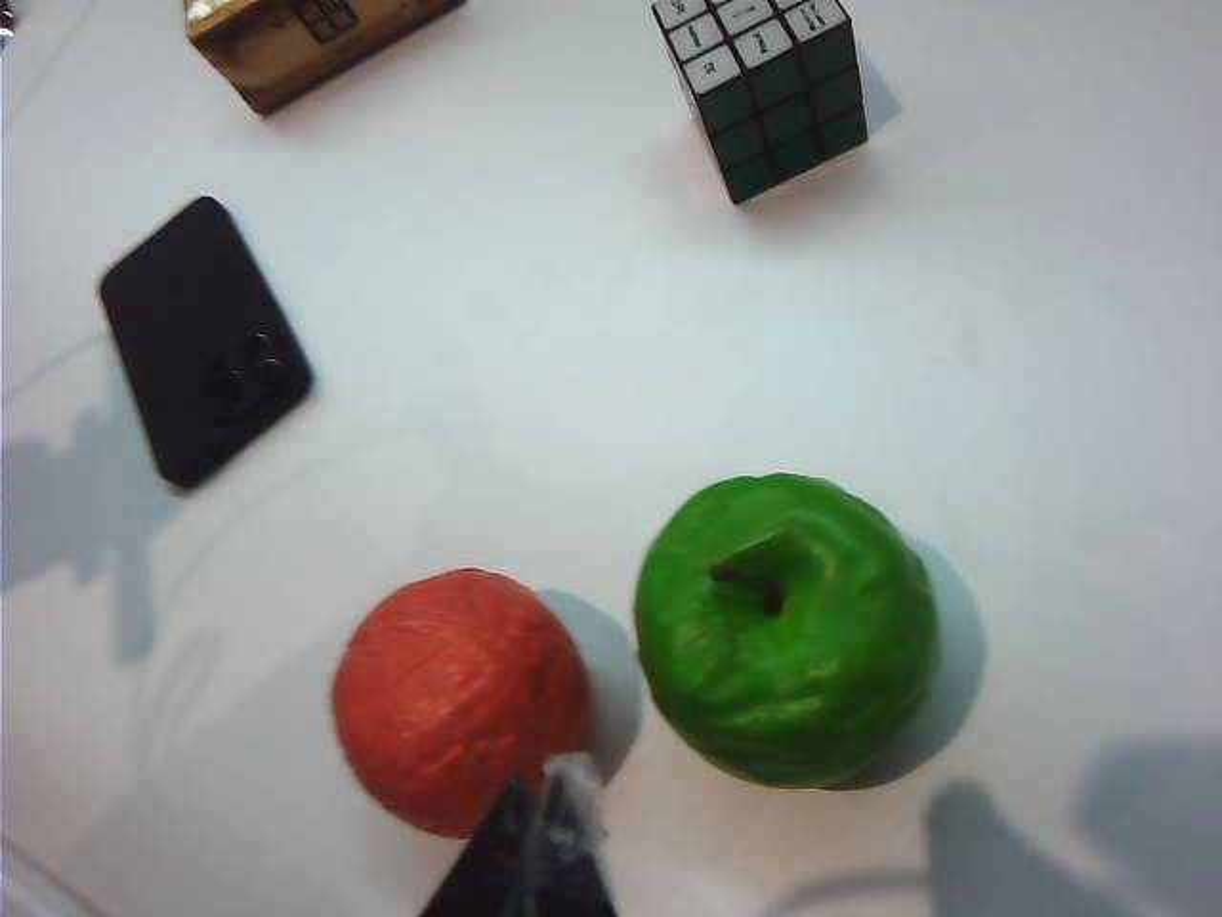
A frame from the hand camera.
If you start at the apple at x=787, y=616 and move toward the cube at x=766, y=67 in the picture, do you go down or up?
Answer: up
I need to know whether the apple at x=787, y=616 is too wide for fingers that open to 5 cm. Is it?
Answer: yes
